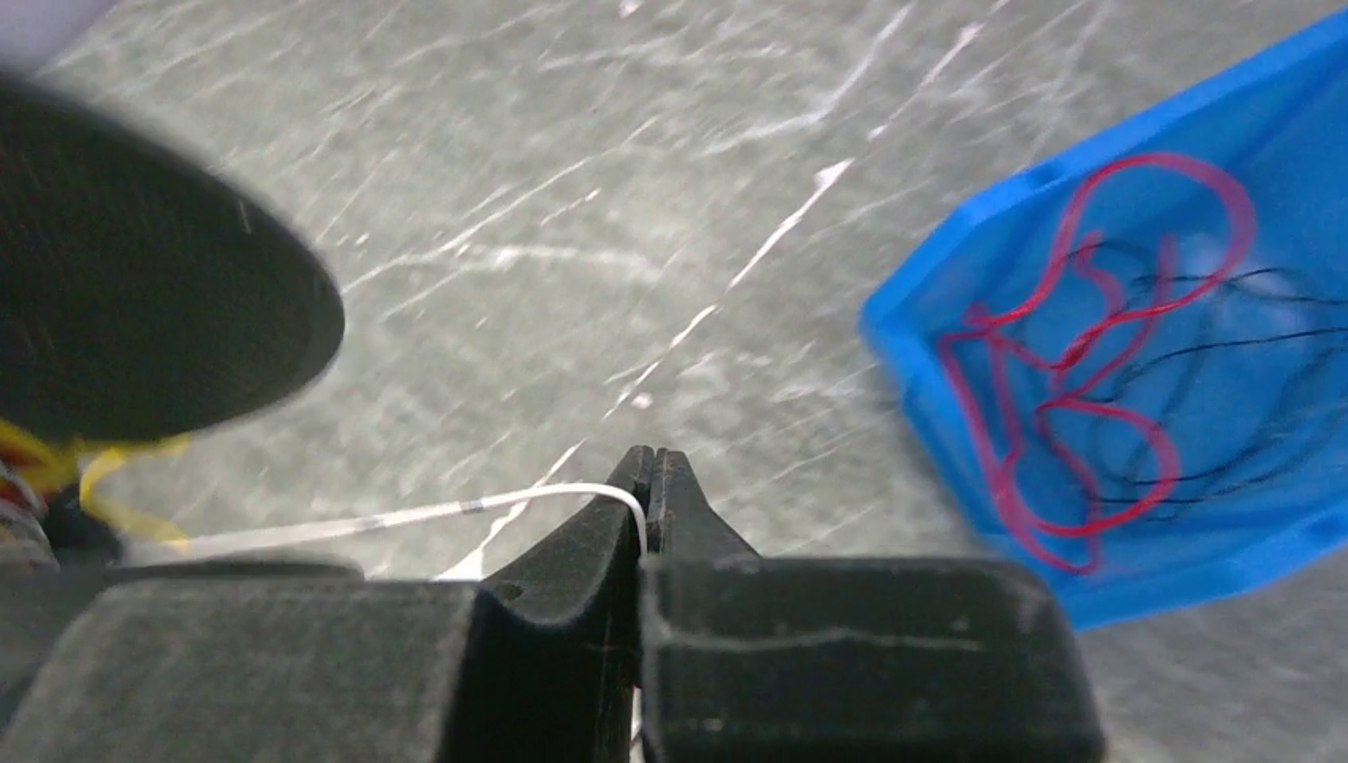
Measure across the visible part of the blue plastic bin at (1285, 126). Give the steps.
Real span ≈ 15.4 cm
Edge pixels: (1089, 140), (1302, 564)
Apparent span = √((1302 − 1089)² + (564 − 140)²) = 474 px
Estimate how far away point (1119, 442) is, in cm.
31.8
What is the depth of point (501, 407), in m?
0.373
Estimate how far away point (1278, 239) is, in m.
0.331
